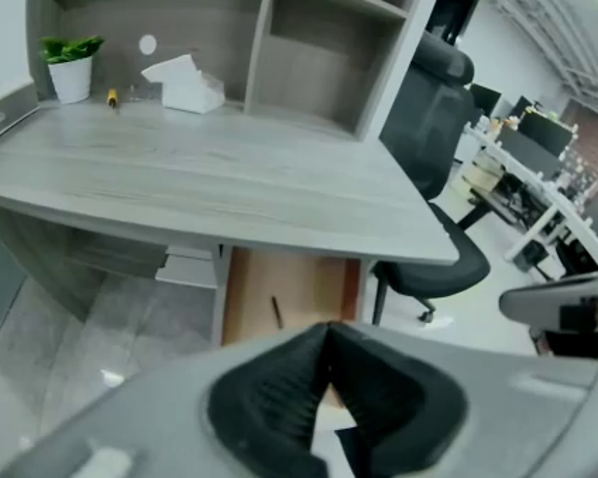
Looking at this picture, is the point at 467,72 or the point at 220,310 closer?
the point at 220,310

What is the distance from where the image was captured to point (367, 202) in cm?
26.8

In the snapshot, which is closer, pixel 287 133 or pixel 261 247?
pixel 261 247

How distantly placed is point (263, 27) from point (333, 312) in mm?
501

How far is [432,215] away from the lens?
28.7 centimetres

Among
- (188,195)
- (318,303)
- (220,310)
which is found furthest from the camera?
(318,303)

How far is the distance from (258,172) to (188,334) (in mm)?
747

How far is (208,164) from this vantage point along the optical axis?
0.251 m

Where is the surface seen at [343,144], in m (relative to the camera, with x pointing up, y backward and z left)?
(0.190, -0.396, -0.087)

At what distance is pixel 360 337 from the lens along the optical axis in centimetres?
9.2

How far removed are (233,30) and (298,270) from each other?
21.37 inches

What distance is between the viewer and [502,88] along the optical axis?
2.111 meters

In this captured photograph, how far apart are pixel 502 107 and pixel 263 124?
4.577 m

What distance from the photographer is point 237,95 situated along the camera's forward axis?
1.501 ft

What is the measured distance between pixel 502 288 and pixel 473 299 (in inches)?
18.62

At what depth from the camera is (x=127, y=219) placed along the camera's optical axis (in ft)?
0.567

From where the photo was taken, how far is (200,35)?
1.161 feet

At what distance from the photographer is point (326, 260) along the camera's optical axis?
13.43 inches

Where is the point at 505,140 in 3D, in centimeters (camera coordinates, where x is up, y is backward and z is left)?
(100.8, -151.2, -217.2)

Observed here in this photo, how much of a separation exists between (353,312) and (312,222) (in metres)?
0.160

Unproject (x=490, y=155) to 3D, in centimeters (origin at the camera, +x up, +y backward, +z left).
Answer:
(95.1, -184.0, -225.4)

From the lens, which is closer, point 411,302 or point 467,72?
point 467,72

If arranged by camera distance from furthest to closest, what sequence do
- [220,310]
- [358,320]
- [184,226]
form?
[358,320] > [220,310] > [184,226]
